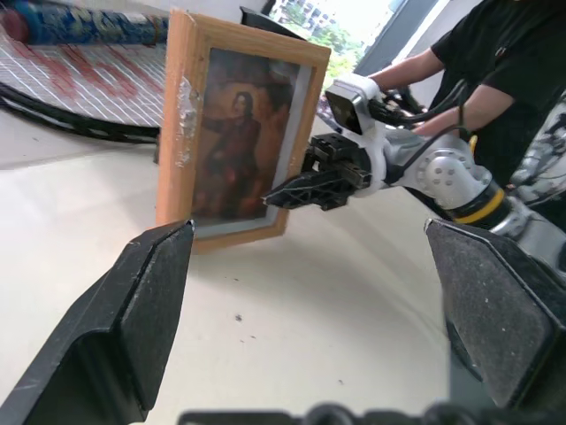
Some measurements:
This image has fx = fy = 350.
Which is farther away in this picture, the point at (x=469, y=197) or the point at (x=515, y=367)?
point at (x=469, y=197)
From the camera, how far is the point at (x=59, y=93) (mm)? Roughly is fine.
345
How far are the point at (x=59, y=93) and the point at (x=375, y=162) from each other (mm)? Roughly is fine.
318
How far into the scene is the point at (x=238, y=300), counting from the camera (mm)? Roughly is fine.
282
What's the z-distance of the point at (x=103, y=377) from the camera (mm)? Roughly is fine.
62
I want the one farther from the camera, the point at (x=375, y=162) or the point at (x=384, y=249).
point at (x=384, y=249)
